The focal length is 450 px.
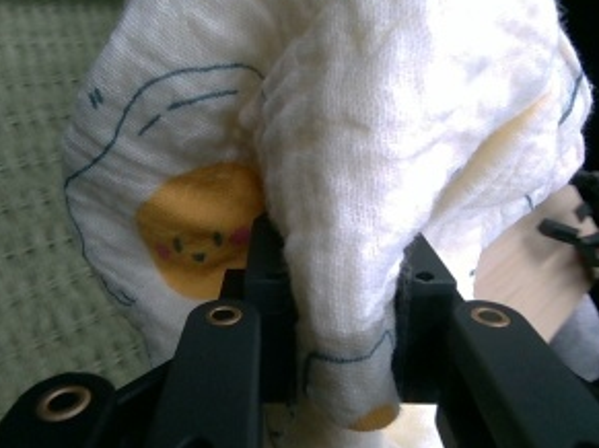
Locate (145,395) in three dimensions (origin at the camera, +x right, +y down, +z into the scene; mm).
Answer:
(-22, 25, 64)

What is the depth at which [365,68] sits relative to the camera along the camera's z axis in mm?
70

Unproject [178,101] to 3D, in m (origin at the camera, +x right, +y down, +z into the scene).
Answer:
(-0.025, -0.025, 0.090)

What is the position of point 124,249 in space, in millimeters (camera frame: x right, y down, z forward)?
(-42, 6, 106)

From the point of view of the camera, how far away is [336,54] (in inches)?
2.82

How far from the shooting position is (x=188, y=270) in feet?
0.36

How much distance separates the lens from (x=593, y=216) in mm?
656

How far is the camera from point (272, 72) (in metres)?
0.08

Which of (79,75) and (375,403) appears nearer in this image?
(375,403)

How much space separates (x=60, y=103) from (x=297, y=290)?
0.859ft

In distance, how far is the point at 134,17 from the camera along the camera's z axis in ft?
0.29

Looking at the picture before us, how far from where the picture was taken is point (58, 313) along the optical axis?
24.1cm

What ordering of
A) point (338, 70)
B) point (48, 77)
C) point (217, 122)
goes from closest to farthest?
point (338, 70) → point (217, 122) → point (48, 77)

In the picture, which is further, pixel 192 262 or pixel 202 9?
pixel 192 262

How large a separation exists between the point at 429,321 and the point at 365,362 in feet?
0.04

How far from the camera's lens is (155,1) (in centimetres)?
8.7

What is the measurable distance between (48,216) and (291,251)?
0.735 feet

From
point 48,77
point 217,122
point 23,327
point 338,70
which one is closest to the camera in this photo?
point 338,70

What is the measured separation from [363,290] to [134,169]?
5.7 cm

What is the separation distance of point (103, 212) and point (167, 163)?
2.2 centimetres

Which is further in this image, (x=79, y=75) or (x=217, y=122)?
(x=79, y=75)

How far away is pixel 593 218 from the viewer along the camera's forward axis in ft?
2.15

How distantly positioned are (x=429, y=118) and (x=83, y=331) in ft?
0.78
